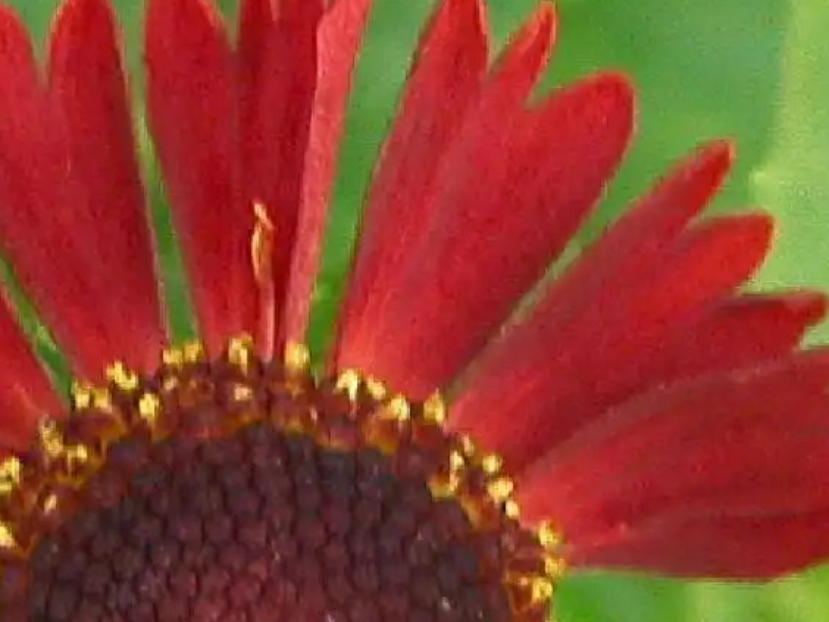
The z-distance from the camera to the point at <247, 311> is 10.3 cm.
The distance separating the red ray floret at pixel <474, 196> and the point at <319, 18> is roughly 0.9 cm.
Measured from the camera, the point at <319, 18> is 9.3 cm away.
From where the picture was taken, the red ray floret at pixel <474, 196> is about 9.9 cm away.
Along the camera's viewing axis, the point at <263, 502> is 9.8 cm out.
The real-world distance between the point at <685, 560> and the point at <263, 502> is approximately 1.6 cm.
The distance between the lens and the point at <685, 560> is 10.6 cm.
